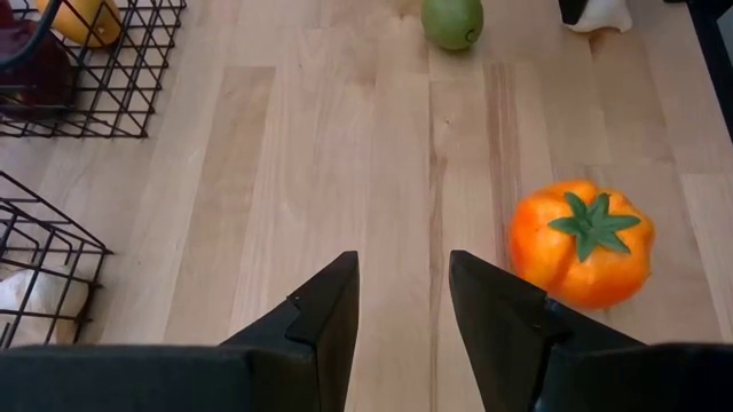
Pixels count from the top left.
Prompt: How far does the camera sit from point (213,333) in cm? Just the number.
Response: 25.9

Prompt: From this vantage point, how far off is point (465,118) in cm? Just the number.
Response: 30.7

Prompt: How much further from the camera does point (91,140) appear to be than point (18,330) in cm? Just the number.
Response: 8.4

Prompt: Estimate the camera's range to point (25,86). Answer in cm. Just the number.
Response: 29.0

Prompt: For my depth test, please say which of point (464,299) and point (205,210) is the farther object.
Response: point (205,210)

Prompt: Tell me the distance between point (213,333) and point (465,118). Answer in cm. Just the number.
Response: 25.4

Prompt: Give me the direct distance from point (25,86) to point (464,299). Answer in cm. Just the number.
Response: 37.4

